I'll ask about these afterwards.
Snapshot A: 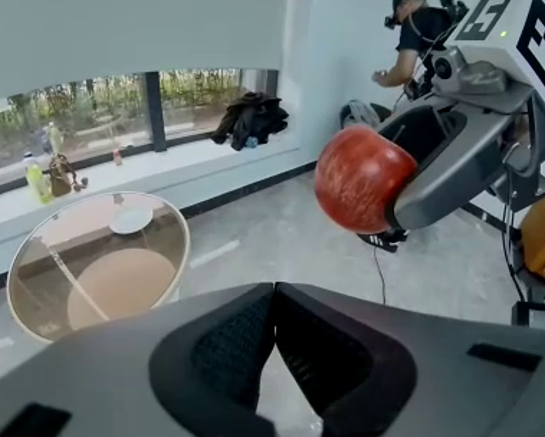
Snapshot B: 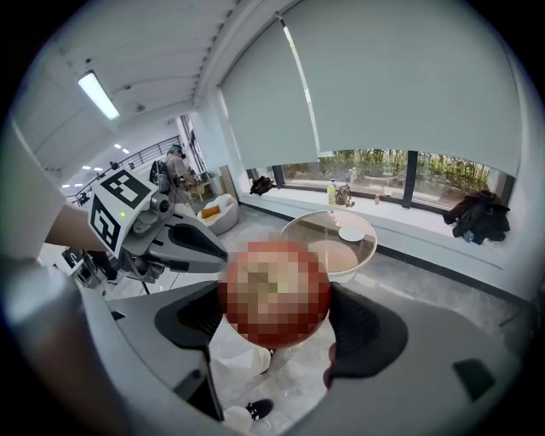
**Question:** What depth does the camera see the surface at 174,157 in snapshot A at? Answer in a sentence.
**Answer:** The surface at 174,157 in snapshot A lies at roughly 1266 millimetres from the camera.

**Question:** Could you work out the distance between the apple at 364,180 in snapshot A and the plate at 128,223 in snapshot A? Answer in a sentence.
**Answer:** The estimated distance from the plate at 128,223 in snapshot A to the apple at 364,180 in snapshot A is 804 millimetres.

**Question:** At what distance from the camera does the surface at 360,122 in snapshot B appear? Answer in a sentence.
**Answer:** Measured from the camera, the surface at 360,122 in snapshot B is 836 millimetres away.

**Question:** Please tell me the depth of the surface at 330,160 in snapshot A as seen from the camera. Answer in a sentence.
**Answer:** Along the camera's viewing axis, the surface at 330,160 in snapshot A is 130 millimetres out.

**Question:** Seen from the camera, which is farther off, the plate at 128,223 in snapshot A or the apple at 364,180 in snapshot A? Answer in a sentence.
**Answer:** Ranking the plate at 128,223 in snapshot A and the apple at 364,180 in snapshot A by depth, the farther comes out as the plate.

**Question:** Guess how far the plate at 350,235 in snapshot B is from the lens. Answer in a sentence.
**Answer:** The plate at 350,235 in snapshot B sits 737 millimetres from the camera.

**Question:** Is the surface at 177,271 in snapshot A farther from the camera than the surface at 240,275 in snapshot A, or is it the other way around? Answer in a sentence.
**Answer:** For the surface at 177,271 in snapshot A versus the surface at 240,275 in snapshot A, the deeper object is the surface at 240,275 in snapshot A.

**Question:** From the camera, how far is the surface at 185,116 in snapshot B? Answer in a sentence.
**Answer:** Seen from the camera, the surface at 185,116 in snapshot B lies at a depth of 5570 millimetres.

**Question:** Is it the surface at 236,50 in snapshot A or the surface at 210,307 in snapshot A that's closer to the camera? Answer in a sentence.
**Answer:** Looking at the surface at 236,50 in snapshot A and the surface at 210,307 in snapshot A, the camera sits closer to the surface at 210,307 in snapshot A.

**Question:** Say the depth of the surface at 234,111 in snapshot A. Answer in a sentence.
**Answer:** From the lens, the surface at 234,111 in snapshot A is about 1478 millimetres away.

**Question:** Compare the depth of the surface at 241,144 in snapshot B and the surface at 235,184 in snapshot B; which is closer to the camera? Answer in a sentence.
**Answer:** Out of the surface at 241,144 in snapshot B and the surface at 235,184 in snapshot B, closest to the camera is the surface at 241,144 in snapshot B.

